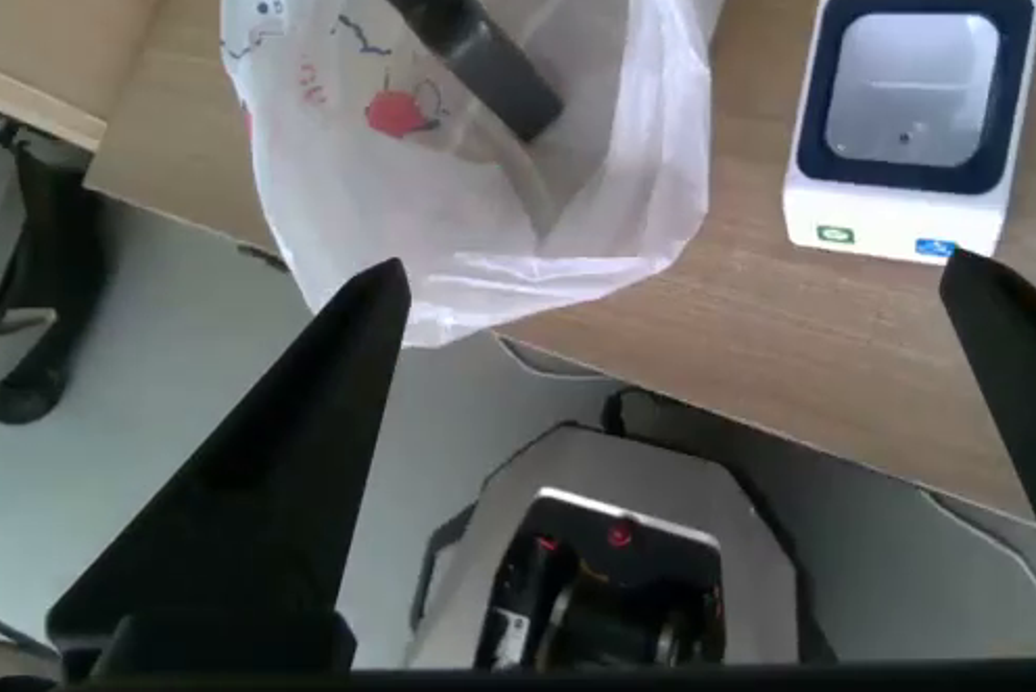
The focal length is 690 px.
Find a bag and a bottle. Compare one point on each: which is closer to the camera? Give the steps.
Bag: at (475, 191), depth: about 41.3 cm
Bottle: at (466, 34), depth: about 35.1 cm
Compare the depths: 35.1 < 41.3
Closer: bottle
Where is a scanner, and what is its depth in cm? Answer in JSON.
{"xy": [913, 118], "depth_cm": 29.5}
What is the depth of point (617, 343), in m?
0.38
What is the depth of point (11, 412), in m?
1.50
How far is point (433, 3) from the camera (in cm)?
34.4
